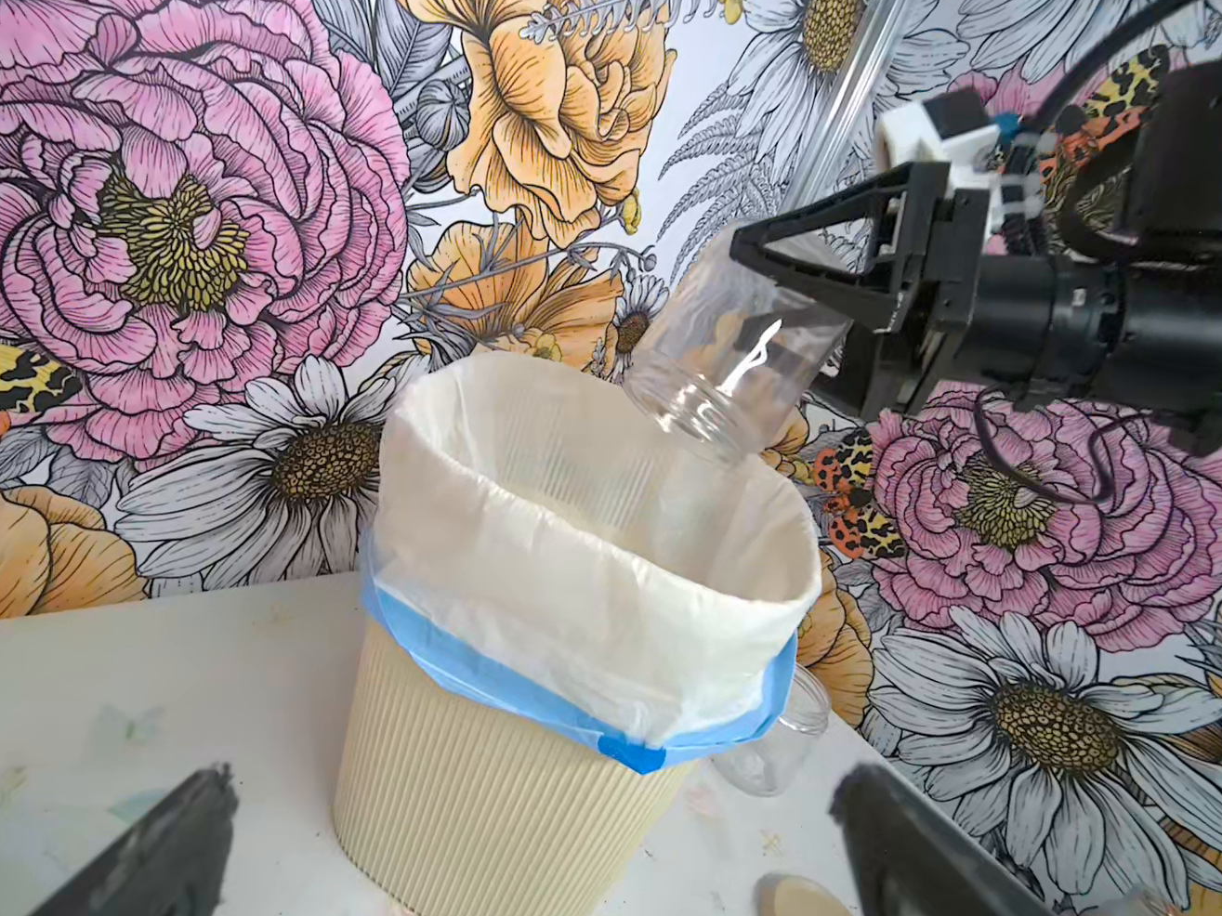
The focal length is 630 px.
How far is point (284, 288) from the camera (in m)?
0.51
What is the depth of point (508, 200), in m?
0.60
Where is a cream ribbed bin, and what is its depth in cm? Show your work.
Location: (492, 821)
Opposite edges: (343, 748), (620, 877)
Size in the image = sqrt((620 - 343)^2 + (877 - 748)^2) = 306 px
Physical size: about 18.4 cm
Distance from the camera = focal length * physical size / size in the image = 630 * 18.4 / 306 = 37.9 cm
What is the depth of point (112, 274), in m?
0.43
